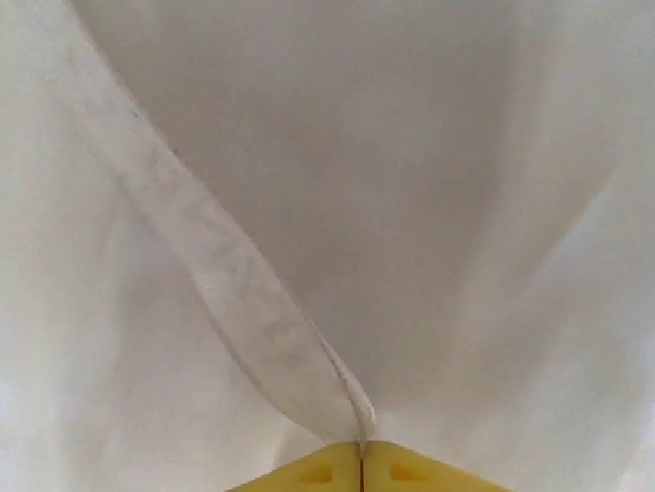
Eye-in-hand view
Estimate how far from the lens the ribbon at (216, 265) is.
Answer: Approximately 3.9 inches.
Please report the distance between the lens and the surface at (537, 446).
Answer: Approximately 4.1 inches.
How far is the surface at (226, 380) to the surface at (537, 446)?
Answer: Approximately 2.2 inches.
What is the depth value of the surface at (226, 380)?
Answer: Approximately 4.1 inches.
